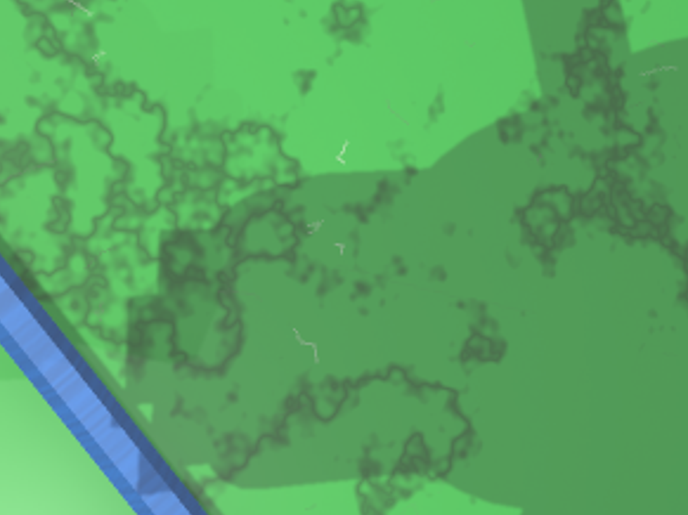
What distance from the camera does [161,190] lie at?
0.20 m

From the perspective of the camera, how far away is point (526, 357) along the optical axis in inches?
8.68

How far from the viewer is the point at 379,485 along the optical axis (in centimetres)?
21.2

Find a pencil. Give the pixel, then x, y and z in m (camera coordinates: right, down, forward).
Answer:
[91,412], at (-0.039, 0.024, 0.186)

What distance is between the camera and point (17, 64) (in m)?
0.19

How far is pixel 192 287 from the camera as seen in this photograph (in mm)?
199
